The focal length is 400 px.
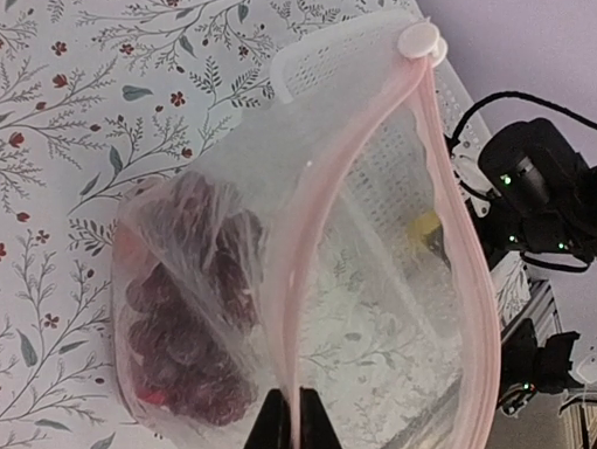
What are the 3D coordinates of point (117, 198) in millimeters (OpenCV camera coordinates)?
(-170, -23, 348)

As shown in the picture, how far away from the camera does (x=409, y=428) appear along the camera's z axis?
0.462 m

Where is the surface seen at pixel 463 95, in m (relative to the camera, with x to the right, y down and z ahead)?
(0.296, -0.227, 0.645)

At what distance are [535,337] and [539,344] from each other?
0.128 feet

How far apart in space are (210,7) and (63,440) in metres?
0.495

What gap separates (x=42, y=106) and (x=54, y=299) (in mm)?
184

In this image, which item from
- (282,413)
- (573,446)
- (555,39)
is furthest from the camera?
(573,446)

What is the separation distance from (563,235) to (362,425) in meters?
0.312

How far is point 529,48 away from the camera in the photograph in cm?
56.0

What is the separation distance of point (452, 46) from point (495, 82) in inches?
4.43

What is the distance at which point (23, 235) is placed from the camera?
0.299 meters

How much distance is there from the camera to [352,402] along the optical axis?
0.435 meters

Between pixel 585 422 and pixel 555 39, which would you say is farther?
pixel 585 422

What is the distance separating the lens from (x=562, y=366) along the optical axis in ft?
1.515

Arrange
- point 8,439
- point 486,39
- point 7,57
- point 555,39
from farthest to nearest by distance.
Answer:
point 486,39, point 555,39, point 7,57, point 8,439

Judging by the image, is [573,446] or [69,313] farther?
[573,446]

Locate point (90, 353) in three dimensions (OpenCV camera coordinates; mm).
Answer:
(-186, 118, 313)

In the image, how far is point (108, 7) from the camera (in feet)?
1.190

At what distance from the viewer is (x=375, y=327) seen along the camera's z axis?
461 mm

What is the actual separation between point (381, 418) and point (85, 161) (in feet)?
1.443

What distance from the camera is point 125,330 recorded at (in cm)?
31.5

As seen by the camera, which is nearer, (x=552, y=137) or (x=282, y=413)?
(x=282, y=413)

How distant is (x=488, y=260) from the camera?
38.5cm
